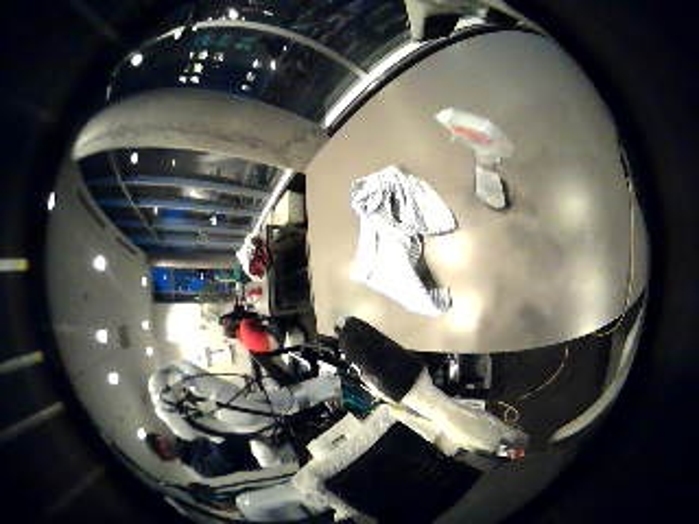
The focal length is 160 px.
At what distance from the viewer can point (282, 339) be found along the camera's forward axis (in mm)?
1933

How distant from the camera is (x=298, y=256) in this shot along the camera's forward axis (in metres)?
2.30

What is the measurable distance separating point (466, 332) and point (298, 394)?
53.0cm

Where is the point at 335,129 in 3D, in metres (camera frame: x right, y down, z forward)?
(-0.150, -1.407, 1.534)

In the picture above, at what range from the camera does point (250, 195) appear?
293.7 centimetres

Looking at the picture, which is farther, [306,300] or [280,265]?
[280,265]

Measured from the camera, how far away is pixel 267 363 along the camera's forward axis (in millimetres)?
893

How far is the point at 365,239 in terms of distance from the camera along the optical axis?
0.53m

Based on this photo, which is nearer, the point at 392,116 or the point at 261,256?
the point at 392,116

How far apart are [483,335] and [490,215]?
25.5 centimetres

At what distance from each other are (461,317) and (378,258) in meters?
0.27

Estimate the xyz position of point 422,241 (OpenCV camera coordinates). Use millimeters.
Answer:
(187, -43, 401)

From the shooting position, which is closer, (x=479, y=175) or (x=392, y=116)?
(x=479, y=175)

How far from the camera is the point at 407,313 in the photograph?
0.42 meters

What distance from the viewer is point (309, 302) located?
2.02 meters

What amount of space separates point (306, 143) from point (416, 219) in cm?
160.7

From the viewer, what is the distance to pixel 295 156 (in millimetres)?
1503

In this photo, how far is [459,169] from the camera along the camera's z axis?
0.32 meters

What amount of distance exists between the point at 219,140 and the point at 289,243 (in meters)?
1.75

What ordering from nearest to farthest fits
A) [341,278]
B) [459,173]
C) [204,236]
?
1. [459,173]
2. [341,278]
3. [204,236]

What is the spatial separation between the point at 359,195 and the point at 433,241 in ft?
0.75

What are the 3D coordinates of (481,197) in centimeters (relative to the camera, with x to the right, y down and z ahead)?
(25.5, -11.7, 25.4)

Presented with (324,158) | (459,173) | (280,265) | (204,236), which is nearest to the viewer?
(459,173)
